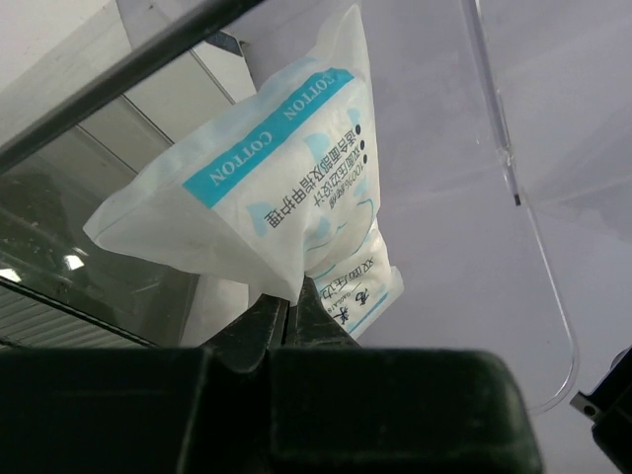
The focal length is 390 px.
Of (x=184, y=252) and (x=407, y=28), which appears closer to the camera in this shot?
(x=184, y=252)

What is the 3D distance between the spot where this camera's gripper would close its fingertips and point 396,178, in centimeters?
61.6

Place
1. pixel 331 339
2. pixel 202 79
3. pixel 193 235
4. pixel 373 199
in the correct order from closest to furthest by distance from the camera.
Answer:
pixel 331 339 < pixel 193 235 < pixel 373 199 < pixel 202 79

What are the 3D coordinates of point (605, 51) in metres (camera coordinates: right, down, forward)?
(0.442, -0.281, 0.571)

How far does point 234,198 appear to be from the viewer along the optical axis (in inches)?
4.05

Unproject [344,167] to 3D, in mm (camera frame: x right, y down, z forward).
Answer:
(12, -25, 130)

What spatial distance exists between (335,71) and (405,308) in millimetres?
713

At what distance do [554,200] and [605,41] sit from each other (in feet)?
0.79

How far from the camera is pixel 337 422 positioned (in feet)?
0.10

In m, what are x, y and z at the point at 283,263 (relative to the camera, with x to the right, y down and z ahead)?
(-0.007, 0.007, 0.114)

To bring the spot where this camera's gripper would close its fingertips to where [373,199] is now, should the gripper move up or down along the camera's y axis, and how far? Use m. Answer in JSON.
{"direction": "up", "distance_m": 0.032}

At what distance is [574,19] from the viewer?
0.57m

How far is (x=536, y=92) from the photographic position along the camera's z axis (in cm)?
61.4

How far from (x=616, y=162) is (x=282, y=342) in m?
0.72

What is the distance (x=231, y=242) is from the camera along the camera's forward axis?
107 millimetres

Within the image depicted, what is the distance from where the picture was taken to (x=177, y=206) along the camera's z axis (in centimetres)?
10.1

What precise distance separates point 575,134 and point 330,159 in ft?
2.15

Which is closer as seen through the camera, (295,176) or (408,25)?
(295,176)

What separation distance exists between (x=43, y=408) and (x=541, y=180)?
2.444 feet

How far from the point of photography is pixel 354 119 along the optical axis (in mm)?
129

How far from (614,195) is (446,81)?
0.32 m

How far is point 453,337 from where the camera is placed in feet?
2.52

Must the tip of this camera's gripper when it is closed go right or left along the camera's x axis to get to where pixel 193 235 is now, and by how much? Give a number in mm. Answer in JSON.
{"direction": "left", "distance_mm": 27}

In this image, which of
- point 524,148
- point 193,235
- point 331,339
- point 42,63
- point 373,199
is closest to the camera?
point 331,339

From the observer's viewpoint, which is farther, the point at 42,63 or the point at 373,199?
the point at 42,63

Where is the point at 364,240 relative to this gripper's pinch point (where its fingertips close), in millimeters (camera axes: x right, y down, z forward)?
(28, -17, 8)

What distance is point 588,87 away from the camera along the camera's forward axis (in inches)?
23.16
